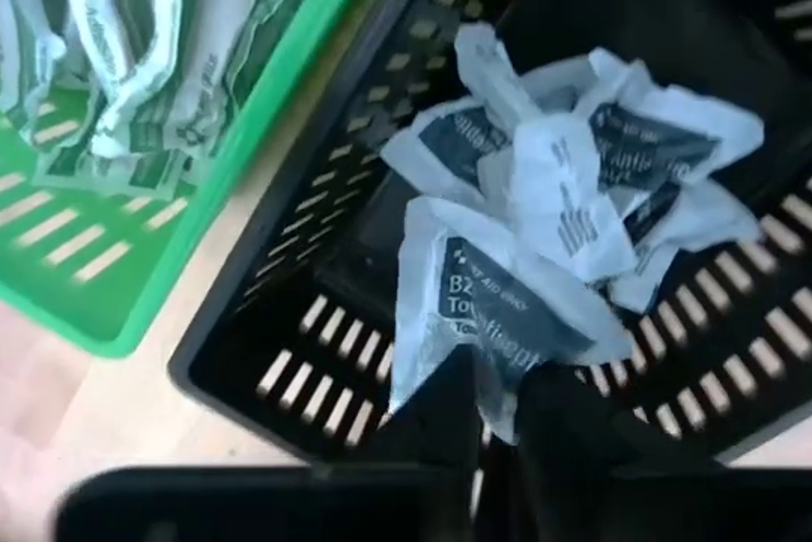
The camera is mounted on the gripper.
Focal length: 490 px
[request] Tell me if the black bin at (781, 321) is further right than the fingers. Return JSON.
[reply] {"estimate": true}
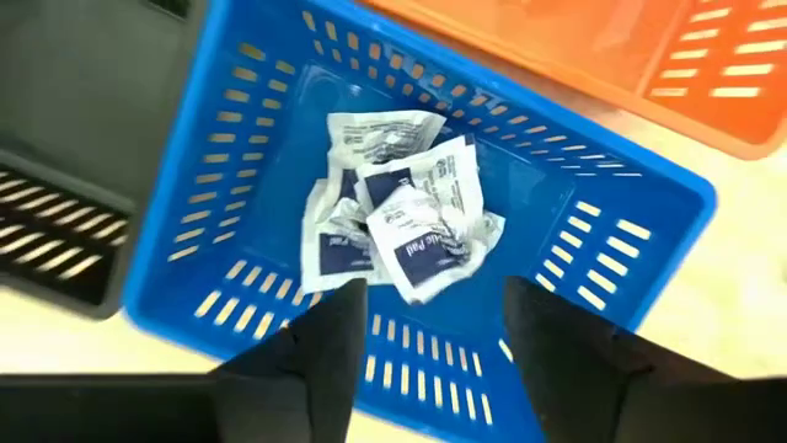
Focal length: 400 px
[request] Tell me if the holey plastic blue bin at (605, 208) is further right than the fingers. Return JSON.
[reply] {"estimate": true}
